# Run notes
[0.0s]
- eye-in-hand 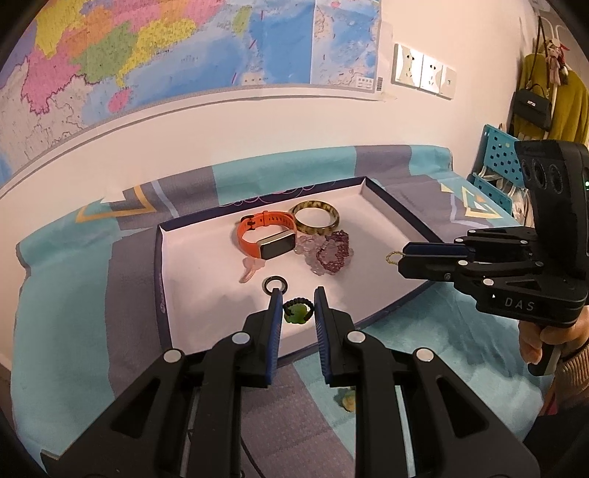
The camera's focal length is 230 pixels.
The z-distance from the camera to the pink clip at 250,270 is 22.2 cm.
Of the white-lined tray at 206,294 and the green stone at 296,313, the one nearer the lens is the green stone.
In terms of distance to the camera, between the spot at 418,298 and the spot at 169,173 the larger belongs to the spot at 169,173.
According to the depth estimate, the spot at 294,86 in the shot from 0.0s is 28.5 cm from the camera.
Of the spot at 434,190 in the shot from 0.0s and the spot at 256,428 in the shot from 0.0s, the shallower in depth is the spot at 256,428 in the shot from 0.0s.
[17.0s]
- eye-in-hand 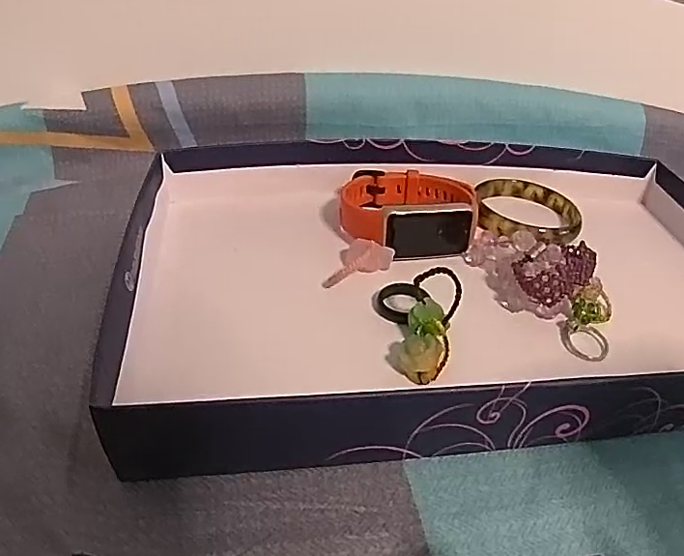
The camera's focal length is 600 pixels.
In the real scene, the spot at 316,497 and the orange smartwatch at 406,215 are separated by 13.3 cm, point to point.
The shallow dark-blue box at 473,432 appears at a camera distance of 17.2 cm.
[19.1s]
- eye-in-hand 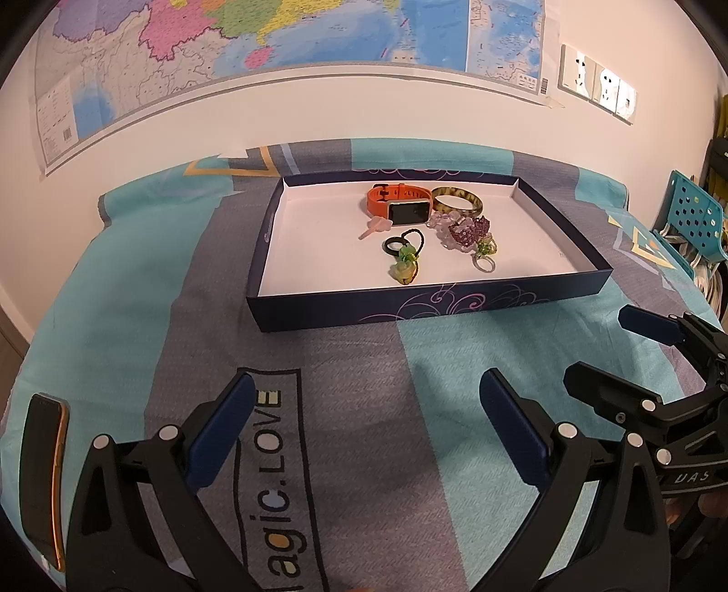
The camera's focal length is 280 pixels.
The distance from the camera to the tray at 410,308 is 17.3 cm.
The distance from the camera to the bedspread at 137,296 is 18.9 cm.
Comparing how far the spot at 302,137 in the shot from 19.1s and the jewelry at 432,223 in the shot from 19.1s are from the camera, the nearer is the jewelry at 432,223 in the shot from 19.1s.
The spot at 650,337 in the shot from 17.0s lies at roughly 23.5 cm from the camera.
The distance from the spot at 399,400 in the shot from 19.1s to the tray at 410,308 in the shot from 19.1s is 5.8 cm.
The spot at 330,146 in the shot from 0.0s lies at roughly 37.8 cm from the camera.
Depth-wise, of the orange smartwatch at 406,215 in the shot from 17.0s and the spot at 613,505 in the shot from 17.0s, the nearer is the spot at 613,505 in the shot from 17.0s.
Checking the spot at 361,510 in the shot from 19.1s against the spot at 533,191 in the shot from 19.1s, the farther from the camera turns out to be the spot at 533,191 in the shot from 19.1s.
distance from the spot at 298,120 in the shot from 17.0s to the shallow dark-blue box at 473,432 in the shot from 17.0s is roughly 26.0 cm
